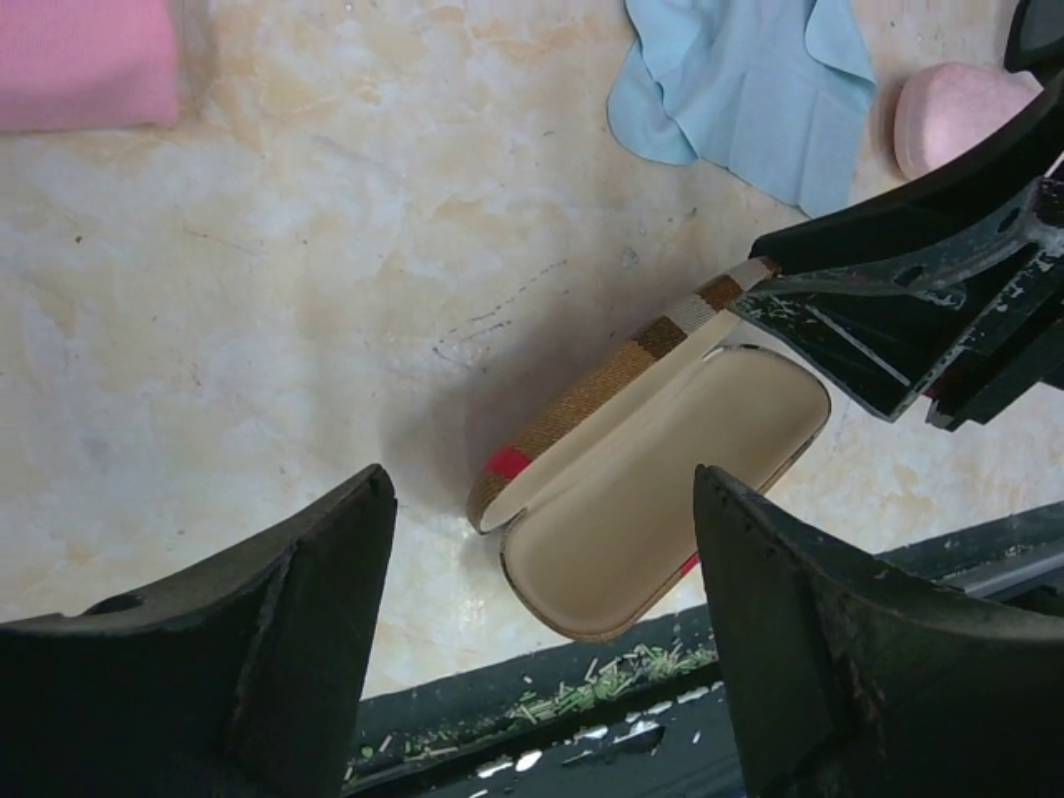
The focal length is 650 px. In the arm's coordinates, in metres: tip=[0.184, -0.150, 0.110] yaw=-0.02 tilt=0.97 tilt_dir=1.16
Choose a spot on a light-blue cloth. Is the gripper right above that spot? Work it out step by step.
Light-blue cloth: pixel (755, 87)
Where the gripper would land: (411, 451)
Error right in the image ≈ 0.169 m
Error up in the image ≈ 0.169 m
Image right, in the arm's axes = (cos(yaw), sin(yaw)) = (cos(-0.02), sin(-0.02)) = (1.000, -0.020)
Image up, in the arm's axes = (-sin(yaw), cos(yaw)) = (0.020, 1.000)
Move = error right × image right + error up × image up = 0.169 × (1.000, -0.020) + 0.169 × (0.020, 1.000) = (0.172, 0.166) m
Target = tip + move = (0.184, -0.150) + (0.172, 0.166) = (0.356, 0.016) m
Length of the move = √(0.172² + 0.166²) = 0.239 m
Lined up (within 0.02 m)? 0.239 ≥ 0.02, so no
